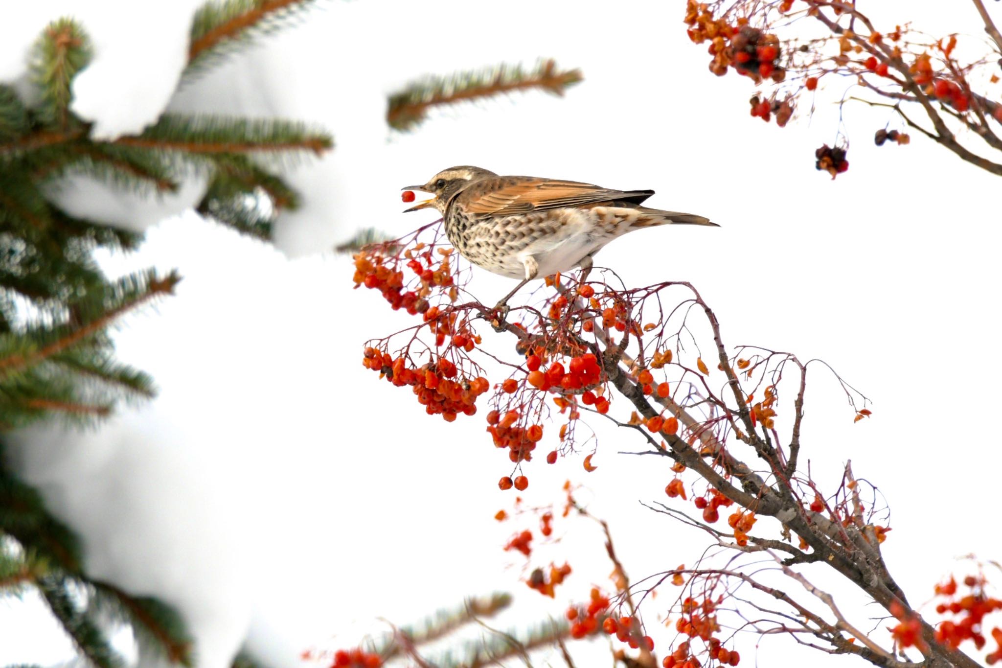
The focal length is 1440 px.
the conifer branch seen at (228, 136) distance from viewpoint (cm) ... 108
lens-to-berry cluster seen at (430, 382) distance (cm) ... 91
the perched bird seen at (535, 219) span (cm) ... 25
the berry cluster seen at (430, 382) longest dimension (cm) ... 8
